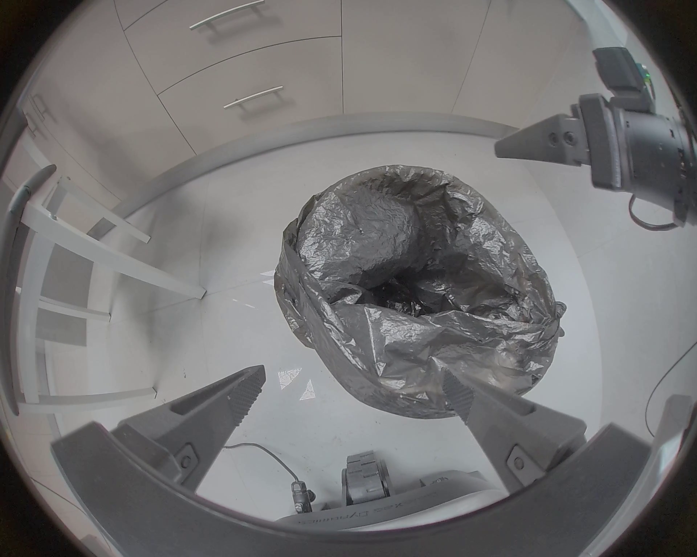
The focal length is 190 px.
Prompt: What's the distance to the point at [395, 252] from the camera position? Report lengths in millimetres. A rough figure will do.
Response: 189

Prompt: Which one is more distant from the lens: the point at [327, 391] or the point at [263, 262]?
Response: point at [263, 262]

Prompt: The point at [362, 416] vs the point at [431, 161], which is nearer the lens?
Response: point at [362, 416]

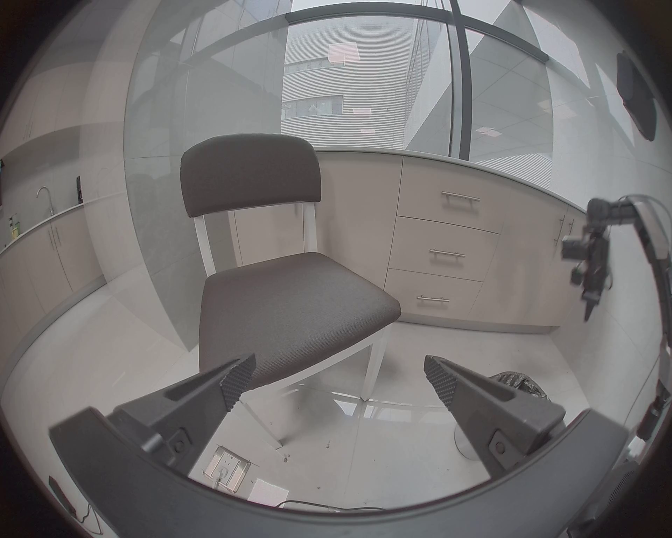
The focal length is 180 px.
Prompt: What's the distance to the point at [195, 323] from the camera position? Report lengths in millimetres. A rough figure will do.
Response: 686

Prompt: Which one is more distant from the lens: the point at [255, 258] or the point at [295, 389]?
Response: point at [255, 258]

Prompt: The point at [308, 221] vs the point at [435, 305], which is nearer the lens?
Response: point at [308, 221]

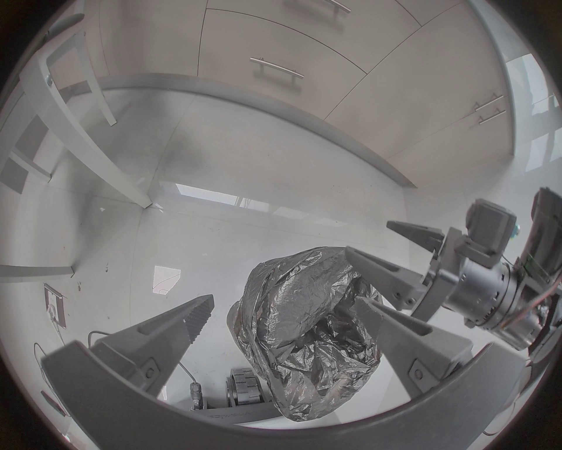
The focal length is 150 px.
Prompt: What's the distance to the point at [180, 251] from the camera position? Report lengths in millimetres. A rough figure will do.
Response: 335

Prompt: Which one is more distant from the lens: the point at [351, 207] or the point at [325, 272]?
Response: point at [351, 207]

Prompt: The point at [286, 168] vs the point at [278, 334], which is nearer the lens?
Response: point at [278, 334]

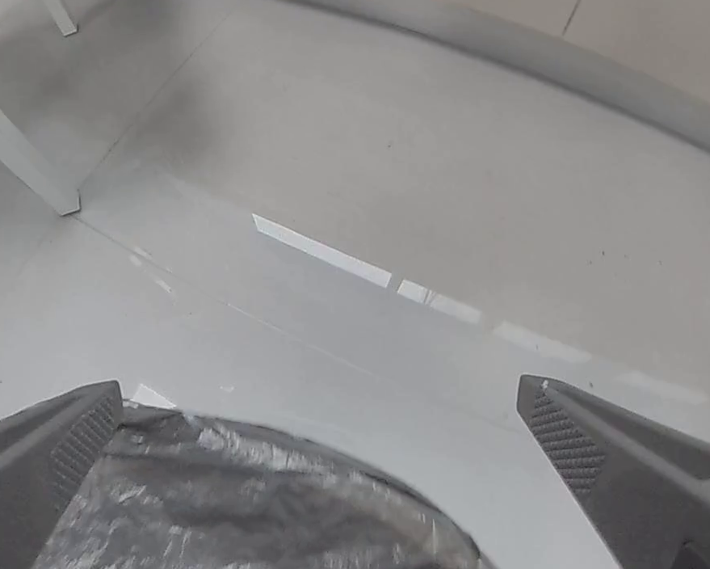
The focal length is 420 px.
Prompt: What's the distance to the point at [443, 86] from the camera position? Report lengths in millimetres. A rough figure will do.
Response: 517

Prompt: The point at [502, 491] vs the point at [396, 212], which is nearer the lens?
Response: point at [502, 491]

